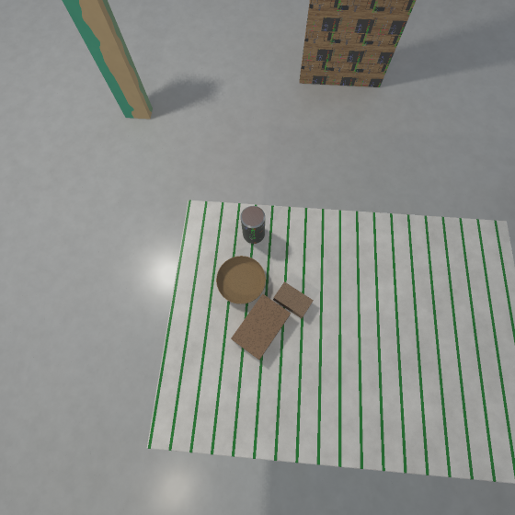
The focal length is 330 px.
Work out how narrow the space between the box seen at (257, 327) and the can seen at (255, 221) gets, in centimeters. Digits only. 16.0
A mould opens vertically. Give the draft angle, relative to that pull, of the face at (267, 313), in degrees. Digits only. 90
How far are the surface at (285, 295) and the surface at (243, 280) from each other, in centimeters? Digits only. 13.0
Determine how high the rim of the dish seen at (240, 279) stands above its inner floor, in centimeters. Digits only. 2.6
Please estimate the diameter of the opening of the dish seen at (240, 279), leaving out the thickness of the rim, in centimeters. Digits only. 13.4
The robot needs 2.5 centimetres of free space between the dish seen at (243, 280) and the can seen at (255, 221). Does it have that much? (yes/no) yes
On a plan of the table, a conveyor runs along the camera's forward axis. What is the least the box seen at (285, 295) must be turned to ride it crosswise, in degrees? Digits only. 34
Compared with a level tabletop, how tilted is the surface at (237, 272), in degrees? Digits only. 0
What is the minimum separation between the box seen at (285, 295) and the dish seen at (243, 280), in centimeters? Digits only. 3.5
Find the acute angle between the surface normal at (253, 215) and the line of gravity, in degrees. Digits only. 0
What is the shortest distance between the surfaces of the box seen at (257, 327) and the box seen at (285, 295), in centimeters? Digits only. 0.9
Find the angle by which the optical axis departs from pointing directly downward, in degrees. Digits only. 19
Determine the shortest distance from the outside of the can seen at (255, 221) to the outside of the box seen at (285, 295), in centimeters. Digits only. 14.4
